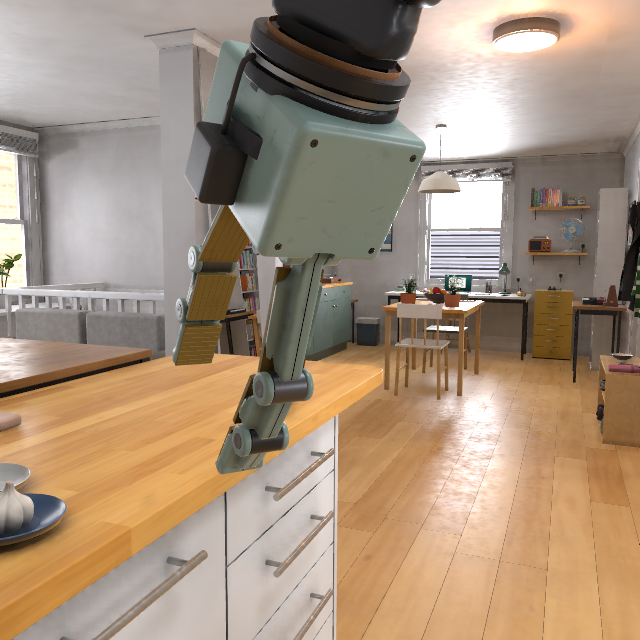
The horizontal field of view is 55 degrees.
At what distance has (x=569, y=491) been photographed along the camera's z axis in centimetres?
317.2

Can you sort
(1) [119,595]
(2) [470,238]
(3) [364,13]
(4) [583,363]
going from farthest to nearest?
(2) [470,238] → (4) [583,363] → (1) [119,595] → (3) [364,13]

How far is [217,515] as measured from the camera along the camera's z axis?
2.948ft

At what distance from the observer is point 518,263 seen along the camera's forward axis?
760.4cm

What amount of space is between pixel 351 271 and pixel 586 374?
3371 mm

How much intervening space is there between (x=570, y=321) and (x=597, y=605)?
17.598 ft

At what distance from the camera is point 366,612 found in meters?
2.09

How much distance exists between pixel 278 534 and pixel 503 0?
274.9cm

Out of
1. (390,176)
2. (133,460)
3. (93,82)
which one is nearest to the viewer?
(390,176)

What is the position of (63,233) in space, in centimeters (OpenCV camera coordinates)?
(-247.9, -83.6, 592.5)

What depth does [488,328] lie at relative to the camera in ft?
25.64

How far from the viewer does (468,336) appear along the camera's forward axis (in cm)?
791.1

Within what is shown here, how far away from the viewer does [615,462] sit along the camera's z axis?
3621 mm

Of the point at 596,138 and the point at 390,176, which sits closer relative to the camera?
the point at 390,176

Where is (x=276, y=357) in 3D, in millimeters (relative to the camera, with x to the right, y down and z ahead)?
(-27, 23, 377)

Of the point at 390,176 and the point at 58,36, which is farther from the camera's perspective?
the point at 58,36

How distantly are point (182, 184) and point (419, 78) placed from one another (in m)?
1.84

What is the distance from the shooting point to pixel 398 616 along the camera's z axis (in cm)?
206.8

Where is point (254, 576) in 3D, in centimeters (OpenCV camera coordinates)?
(-10.9, 42.6, 101.9)

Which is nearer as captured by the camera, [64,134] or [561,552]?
[561,552]

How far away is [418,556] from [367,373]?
49.29 inches

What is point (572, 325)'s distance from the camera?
24.414ft

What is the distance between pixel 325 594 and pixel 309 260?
3.557ft
